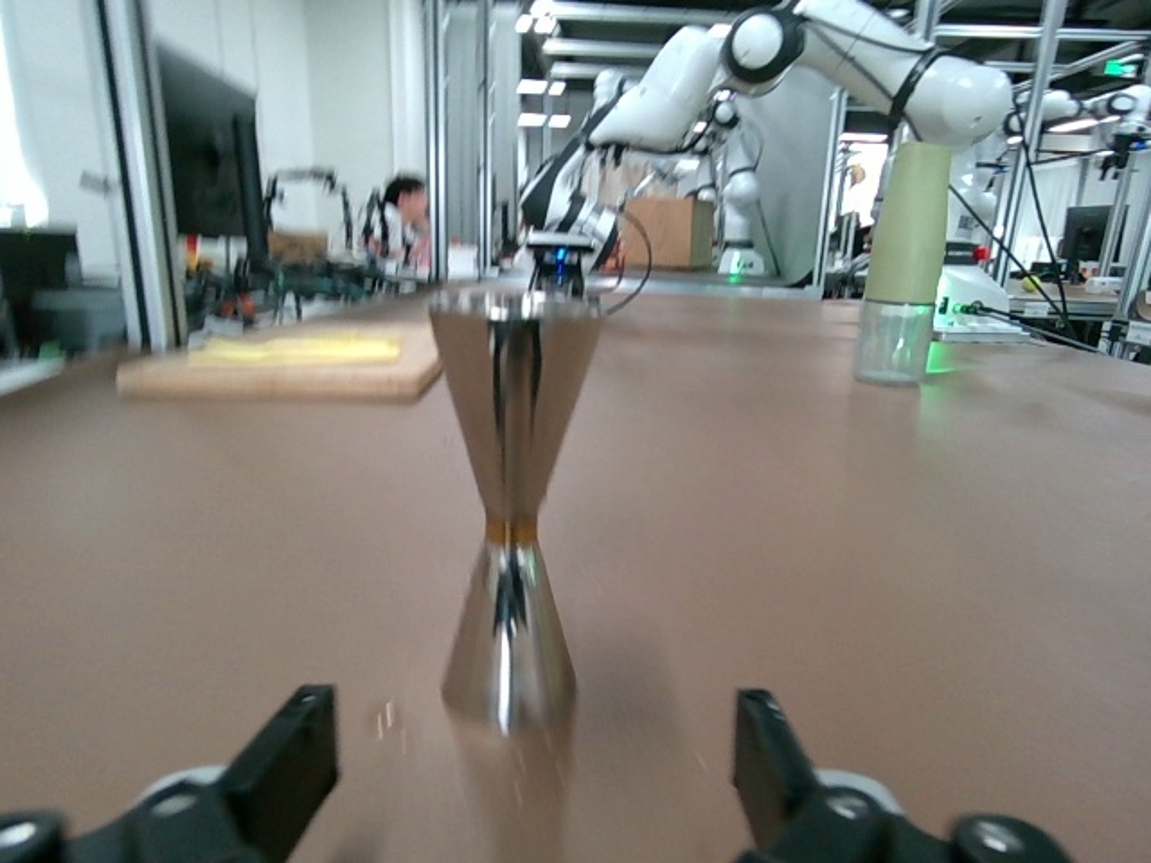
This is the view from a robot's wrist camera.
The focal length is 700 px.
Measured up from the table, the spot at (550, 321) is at 111 mm.
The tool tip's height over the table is 25 mm.
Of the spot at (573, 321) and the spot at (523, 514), the spot at (523, 514) is lower.
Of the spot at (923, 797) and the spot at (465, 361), the spot at (923, 797) is lower.
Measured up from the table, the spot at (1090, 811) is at 0 mm.
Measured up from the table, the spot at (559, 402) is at 91 mm.
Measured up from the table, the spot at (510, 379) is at 97 mm.
